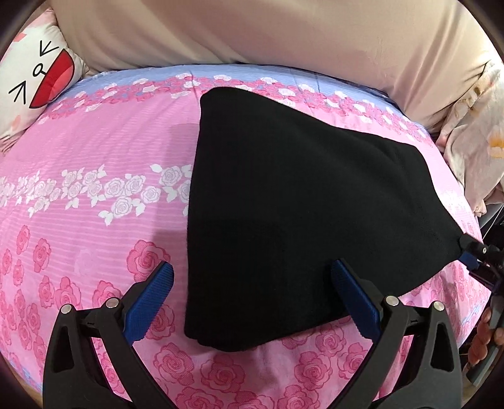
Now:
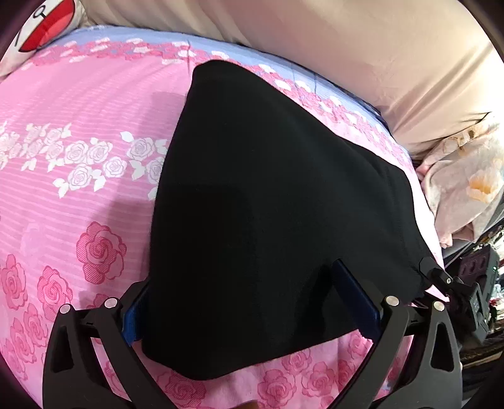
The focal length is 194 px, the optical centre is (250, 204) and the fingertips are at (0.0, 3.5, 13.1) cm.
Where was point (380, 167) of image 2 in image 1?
[390, 149]
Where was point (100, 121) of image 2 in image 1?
[129, 159]
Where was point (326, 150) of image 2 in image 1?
[333, 149]
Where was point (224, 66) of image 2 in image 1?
[225, 92]
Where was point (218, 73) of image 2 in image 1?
[221, 100]
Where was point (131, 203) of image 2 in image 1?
[169, 221]
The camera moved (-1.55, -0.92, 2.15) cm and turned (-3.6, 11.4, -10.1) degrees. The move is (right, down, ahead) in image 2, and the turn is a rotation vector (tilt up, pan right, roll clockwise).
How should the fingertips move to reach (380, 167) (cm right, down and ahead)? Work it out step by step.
Same point in image 1: (390, 149)
Lens distortion: too large to triangulate
Depth by eye ≈ 19.0 cm
Right of the camera ≈ 15.5 cm
Down from the camera ≈ -4.5 cm
Offset = (right, down, depth) - fingertips = (15.5, -4.5, 19.0) - (0.0, 3.5, 13.1) = (15.5, -8.0, 5.9) cm
Between the fingers? no
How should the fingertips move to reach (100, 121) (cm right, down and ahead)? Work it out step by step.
Same point in image 1: (129, 159)
Lens distortion: too large to triangulate
Depth by eye ≈ 13.1 cm
Right of the camera ≈ -14.5 cm
Down from the camera ≈ -8.0 cm
Offset = (right, down, depth) - fingertips = (-14.5, -8.0, 13.1) - (0.0, 3.5, 13.1) = (-14.5, -11.5, 0.0) cm
Between the fingers? no
